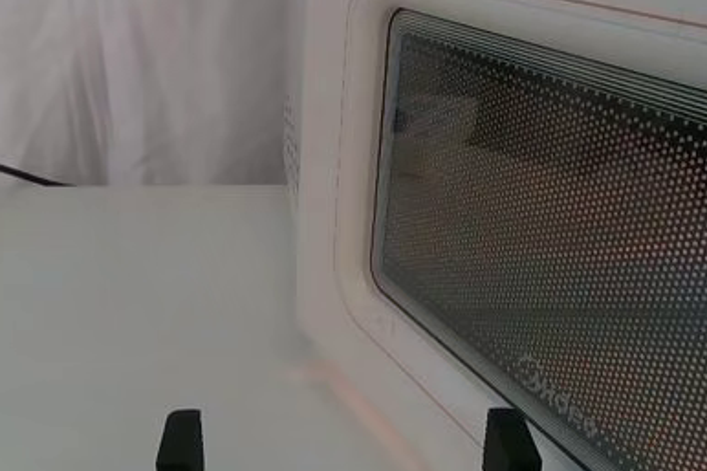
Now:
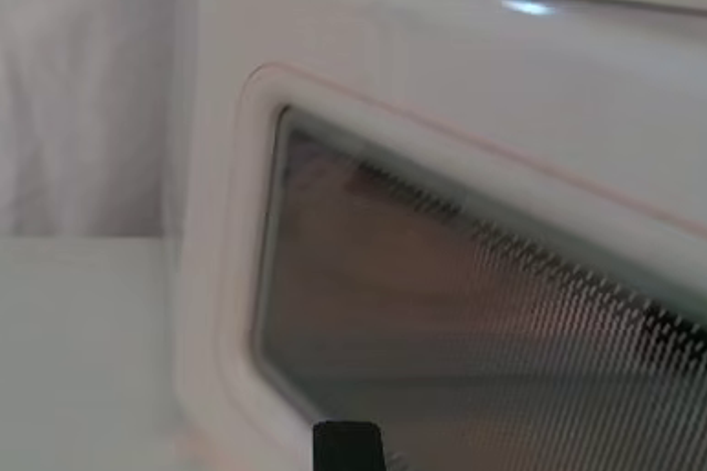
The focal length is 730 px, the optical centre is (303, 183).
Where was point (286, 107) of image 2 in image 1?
[397, 9]
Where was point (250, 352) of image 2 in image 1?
[369, 270]
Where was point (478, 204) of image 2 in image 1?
[604, 77]
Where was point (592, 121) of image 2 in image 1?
out of view
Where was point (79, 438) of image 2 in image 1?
[208, 362]
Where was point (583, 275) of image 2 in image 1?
out of view
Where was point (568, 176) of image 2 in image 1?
[705, 25]
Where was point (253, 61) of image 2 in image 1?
out of view
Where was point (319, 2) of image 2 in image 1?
out of view
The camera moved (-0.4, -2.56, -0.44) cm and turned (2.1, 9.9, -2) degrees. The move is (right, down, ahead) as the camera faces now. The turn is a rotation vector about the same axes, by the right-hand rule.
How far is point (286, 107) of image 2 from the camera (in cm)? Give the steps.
Match in image 1: (397, 9)
Lens distortion: small
Corrected for the turn = (397, 9) rotated by (-2.1, -9.9, 2) degrees = (276, 39)
Parallax in y = 39 - 107 = -68 px
Pixels from centre = 39 - 183 = -144 px
Depth = (focal length * move down - pixels from centre * move ahead) / parallax = (730 * (-2.56) - (-144) * (-0.44)) / (-68) = (-1868.8 - 63.36) / (-68) = -1932.16 / (-68) = 28.4 cm
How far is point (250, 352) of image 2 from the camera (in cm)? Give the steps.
Match in image 1: (369, 270)
Lens distortion: small
Corrected for the turn = (369, 270) rotated by (-2.1, -9.9, 2) degrees = (239, 297)
Parallax in y = 297 - 352 = -55 px
Pixels from centre = 297 - 183 = 114 px
Depth = (focal length * move down - pixels from centre * move ahead) / parallax = (730 * (-2.56) - 114 * (-0.44)) / (-55) = (-1868.8 - (-50.16)) / (-55) = -1818.64 / (-55) = 33.1 cm
